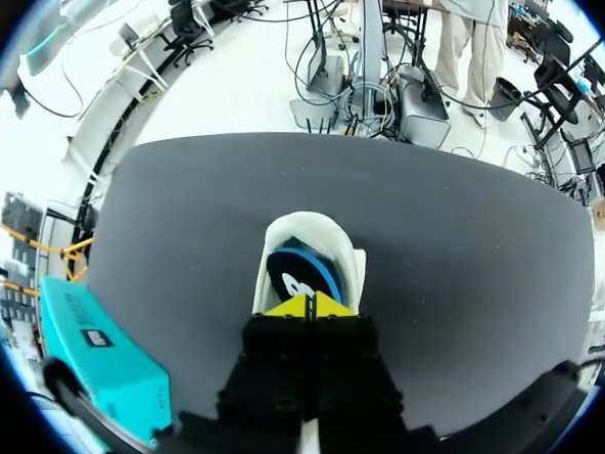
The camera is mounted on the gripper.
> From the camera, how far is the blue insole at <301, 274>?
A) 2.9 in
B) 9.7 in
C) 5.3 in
C) 5.3 in
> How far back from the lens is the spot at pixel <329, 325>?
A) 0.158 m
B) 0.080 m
B) 0.080 m
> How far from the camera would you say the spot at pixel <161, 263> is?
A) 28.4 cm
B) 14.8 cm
A) 28.4 cm
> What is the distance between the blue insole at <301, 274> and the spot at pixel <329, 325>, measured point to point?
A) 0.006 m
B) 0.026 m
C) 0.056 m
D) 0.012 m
C) 0.056 m
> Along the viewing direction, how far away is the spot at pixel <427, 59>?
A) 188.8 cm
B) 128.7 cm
B) 128.7 cm
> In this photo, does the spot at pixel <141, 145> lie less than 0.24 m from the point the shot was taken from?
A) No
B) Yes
A) No
